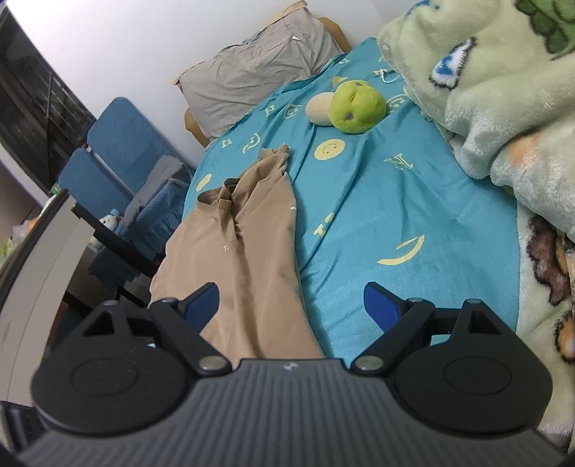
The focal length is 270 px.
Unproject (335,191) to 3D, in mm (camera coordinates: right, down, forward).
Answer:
(66, -49, 412)

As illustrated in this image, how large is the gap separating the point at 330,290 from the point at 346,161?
252 millimetres

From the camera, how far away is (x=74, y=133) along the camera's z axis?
1225 millimetres

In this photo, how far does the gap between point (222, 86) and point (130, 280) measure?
1.105 m

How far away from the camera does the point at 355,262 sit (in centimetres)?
31.2

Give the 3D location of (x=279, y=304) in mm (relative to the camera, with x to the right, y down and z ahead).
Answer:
(-16, 98, 311)

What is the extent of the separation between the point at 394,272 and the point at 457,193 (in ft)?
0.494

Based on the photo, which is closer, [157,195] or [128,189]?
[157,195]

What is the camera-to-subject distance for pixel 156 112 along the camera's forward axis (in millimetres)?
1193

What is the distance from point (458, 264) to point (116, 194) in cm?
166.8

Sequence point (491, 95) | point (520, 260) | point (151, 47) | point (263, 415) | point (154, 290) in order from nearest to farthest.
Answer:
1. point (263, 415)
2. point (491, 95)
3. point (520, 260)
4. point (154, 290)
5. point (151, 47)

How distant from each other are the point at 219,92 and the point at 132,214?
673 mm

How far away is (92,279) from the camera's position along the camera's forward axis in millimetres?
1416

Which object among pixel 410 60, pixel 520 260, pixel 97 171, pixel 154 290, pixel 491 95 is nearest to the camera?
pixel 491 95

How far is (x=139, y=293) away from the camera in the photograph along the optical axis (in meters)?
1.512

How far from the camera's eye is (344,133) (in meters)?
0.545

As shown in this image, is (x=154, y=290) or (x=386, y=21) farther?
(x=386, y=21)

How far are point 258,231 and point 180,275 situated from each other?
0.696 feet

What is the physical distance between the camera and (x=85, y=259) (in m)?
1.447

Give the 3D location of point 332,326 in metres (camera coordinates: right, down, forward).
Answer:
(0.043, 0.111, 0.273)

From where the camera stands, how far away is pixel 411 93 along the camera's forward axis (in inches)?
14.92

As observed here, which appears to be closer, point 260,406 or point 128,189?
point 260,406

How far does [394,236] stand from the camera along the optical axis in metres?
0.309
